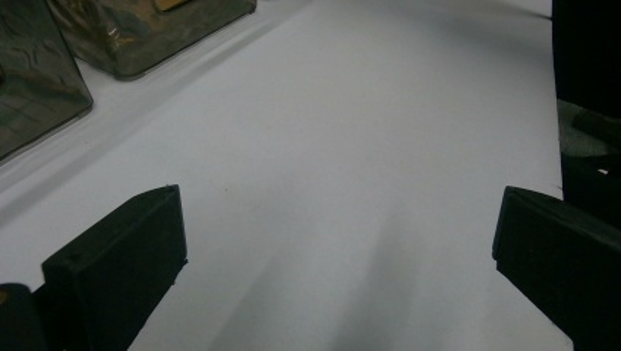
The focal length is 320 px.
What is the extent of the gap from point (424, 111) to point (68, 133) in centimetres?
21.5

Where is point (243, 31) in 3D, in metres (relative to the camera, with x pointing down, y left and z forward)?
(-0.118, 0.053, 0.260)

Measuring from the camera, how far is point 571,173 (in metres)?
0.299

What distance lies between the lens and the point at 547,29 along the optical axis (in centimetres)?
34.9

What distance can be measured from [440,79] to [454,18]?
0.138 meters

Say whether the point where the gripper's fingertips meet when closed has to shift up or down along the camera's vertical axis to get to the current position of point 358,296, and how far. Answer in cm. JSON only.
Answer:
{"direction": "down", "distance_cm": 4.3}

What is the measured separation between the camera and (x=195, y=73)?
0.214m

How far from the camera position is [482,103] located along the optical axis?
0.775 feet

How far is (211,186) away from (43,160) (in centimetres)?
8.3

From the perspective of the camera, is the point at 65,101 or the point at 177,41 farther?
the point at 177,41

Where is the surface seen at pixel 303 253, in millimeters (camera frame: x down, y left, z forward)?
(35, 2, 139)

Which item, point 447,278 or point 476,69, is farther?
point 476,69

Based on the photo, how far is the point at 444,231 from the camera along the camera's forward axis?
6.14 inches

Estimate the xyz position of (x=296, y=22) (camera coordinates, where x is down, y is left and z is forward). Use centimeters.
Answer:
(-13.6, 1.1, 28.2)

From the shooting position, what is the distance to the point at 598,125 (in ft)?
3.758

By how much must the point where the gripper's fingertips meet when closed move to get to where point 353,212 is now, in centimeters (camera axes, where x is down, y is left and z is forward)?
(1.2, -1.1, 4.4)

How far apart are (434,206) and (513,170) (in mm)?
67

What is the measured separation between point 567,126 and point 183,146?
1498 millimetres

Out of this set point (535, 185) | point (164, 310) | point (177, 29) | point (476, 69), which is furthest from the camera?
point (476, 69)

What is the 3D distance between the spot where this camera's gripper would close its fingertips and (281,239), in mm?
44

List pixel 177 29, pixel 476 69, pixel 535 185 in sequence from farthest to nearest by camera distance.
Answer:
1. pixel 476 69
2. pixel 177 29
3. pixel 535 185

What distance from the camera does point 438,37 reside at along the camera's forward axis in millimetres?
301

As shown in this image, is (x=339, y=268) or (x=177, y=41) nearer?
(x=339, y=268)

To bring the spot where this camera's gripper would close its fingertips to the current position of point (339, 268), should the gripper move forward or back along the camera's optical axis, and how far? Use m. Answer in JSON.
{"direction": "forward", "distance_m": 0.024}

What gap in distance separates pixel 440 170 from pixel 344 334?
0.109 m

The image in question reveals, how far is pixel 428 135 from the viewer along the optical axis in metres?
0.203

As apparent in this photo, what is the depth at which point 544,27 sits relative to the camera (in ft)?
1.161
